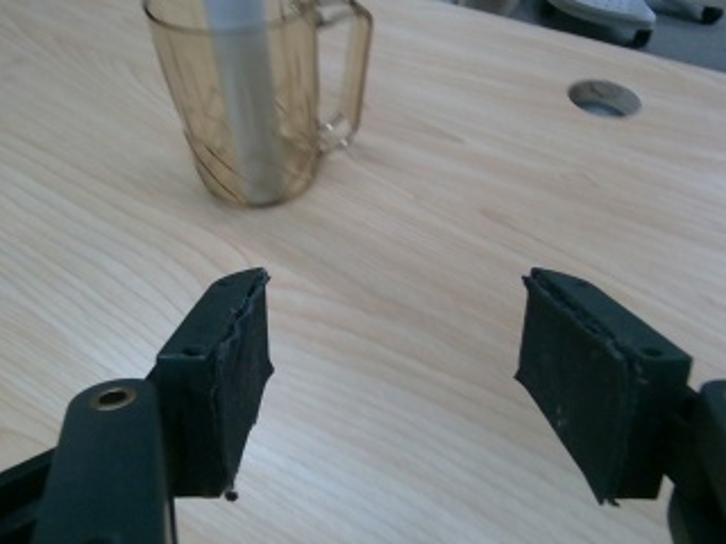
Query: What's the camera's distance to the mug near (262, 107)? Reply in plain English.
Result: From the lens, the mug near (262, 107) is about 23.1 centimeters away.
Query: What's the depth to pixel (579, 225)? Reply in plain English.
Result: Relative to the camera, pixel (579, 225) sits at a depth of 27.0 centimeters.
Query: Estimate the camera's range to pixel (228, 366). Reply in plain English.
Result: Seen from the camera, pixel (228, 366) lies at a depth of 7.6 centimeters.
